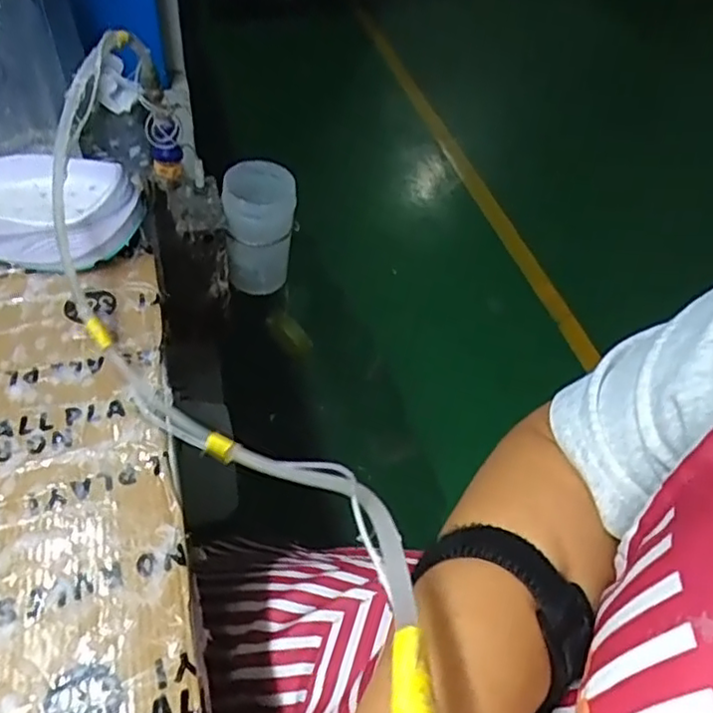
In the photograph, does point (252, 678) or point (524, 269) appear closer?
point (252, 678)

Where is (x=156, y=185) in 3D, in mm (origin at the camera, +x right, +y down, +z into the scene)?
(-180, -154, 585)

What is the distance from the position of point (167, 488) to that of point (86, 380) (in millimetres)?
99

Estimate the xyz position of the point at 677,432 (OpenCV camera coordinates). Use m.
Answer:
(0.115, 0.027, 0.232)

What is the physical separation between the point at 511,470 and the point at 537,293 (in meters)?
1.717

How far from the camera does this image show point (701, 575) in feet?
0.565

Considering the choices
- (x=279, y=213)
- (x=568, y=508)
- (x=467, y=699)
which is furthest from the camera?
(x=279, y=213)

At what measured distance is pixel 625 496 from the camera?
261 mm

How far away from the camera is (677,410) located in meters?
0.230

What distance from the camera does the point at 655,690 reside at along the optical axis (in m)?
0.163

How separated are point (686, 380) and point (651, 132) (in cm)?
69.2

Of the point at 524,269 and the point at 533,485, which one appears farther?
the point at 524,269

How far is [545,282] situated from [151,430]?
1745 millimetres

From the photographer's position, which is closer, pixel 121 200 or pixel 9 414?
pixel 9 414

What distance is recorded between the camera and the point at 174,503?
1.183ft

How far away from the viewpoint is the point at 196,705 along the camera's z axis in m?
0.297

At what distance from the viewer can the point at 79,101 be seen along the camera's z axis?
410mm

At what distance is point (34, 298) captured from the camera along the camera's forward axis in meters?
0.457

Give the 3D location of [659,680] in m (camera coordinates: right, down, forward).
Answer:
(0.077, 0.082, 0.164)

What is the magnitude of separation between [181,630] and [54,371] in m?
0.192

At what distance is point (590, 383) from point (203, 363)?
32.27 inches

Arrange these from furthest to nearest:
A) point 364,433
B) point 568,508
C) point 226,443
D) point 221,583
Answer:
point 364,433 → point 221,583 → point 226,443 → point 568,508

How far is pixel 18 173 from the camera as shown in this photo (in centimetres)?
50.1
